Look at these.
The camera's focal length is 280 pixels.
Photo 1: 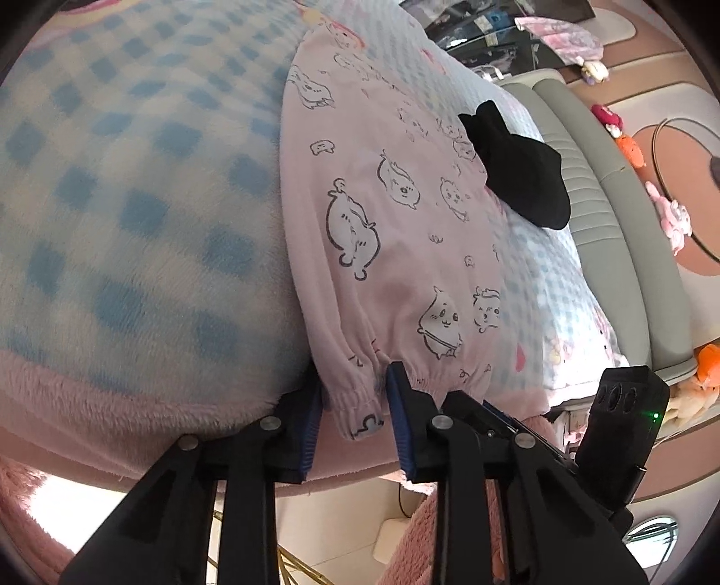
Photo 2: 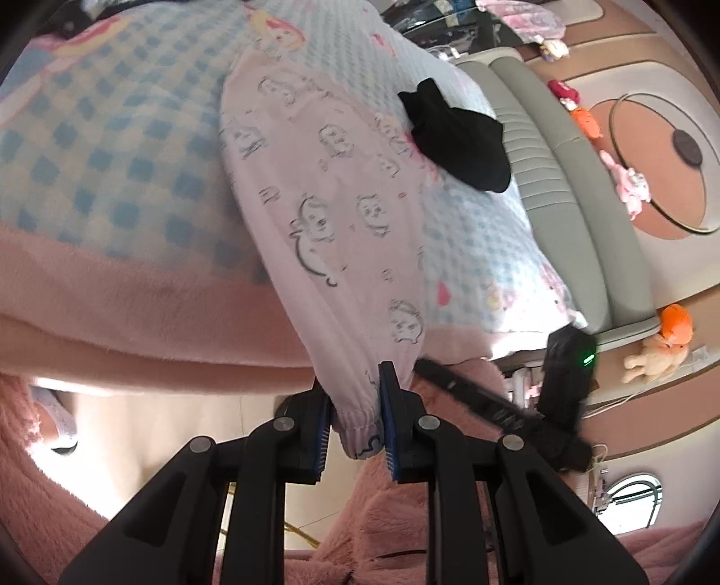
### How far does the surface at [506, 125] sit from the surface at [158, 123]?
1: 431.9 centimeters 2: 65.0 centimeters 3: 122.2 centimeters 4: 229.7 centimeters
3

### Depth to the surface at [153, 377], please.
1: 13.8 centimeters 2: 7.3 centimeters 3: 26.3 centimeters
1

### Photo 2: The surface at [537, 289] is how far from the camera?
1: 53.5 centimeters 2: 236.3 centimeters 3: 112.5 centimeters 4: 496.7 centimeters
1

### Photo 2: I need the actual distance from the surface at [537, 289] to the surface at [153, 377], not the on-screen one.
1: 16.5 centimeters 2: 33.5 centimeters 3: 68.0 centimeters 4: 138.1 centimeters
3

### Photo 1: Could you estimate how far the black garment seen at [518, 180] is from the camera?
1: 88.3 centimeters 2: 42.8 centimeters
2

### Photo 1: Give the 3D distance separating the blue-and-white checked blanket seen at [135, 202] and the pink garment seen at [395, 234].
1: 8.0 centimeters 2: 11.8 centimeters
2

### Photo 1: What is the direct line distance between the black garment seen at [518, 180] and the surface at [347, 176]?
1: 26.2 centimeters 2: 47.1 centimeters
2

